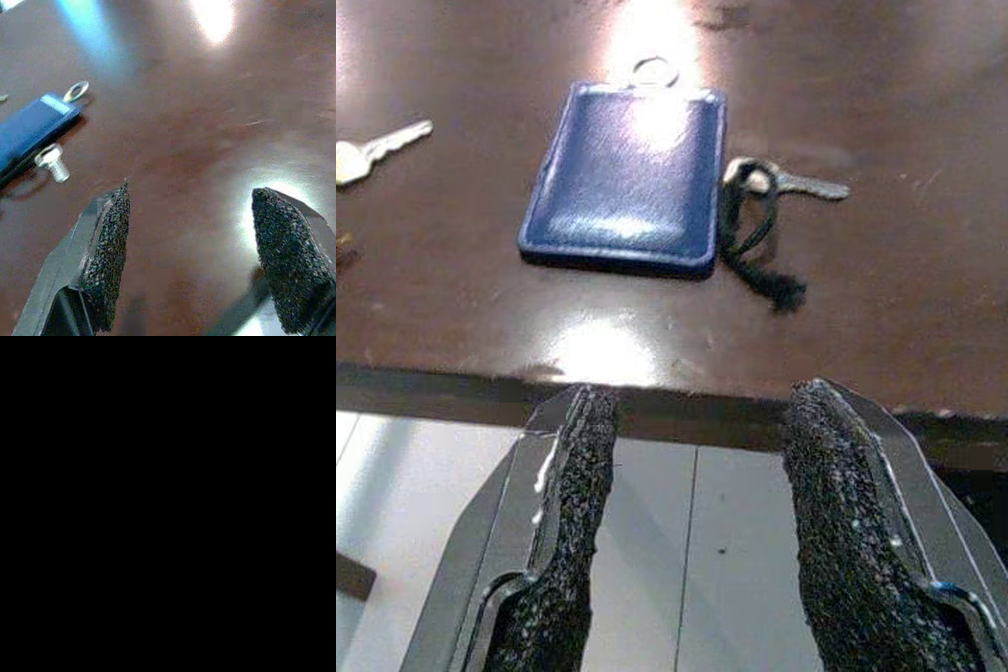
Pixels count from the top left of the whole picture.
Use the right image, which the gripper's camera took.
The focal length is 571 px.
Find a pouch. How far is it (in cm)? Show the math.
Position in the image: (627, 174)
Edge pixels: (540, 169), (719, 185)
Span in pixels = √((719 − 540)² + (185 − 169)²) = 180 px
Real span ≈ 6.9 cm
Distance = focal length × real span ÷ span in pixels = 571 × 6.9 ÷ 180 = 21.9 cm
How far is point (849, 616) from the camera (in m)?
0.072
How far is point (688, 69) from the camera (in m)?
0.275
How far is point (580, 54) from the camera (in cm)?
28.3
